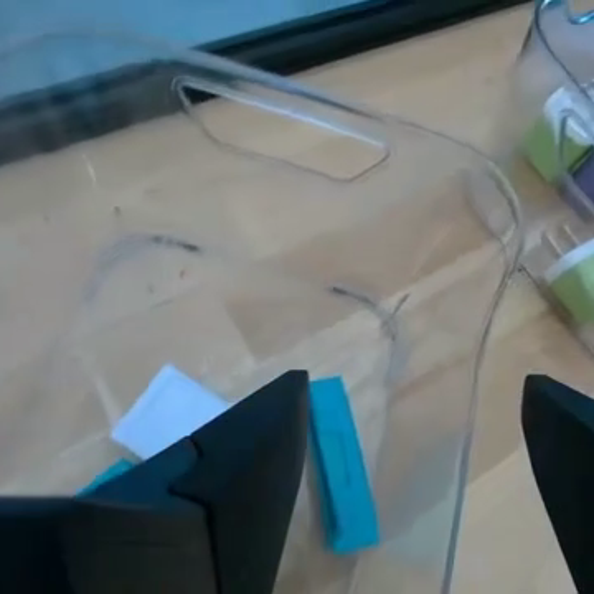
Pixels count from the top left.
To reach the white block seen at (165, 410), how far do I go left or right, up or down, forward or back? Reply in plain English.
9.5 cm to the left, 6.4 cm down and 10.0 cm forward in the hand's frame.
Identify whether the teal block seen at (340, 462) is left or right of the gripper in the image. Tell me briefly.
Going by the photo, left.
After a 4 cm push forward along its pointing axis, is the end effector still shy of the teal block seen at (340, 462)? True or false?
true
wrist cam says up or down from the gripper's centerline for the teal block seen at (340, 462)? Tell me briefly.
Down from the camera's view.
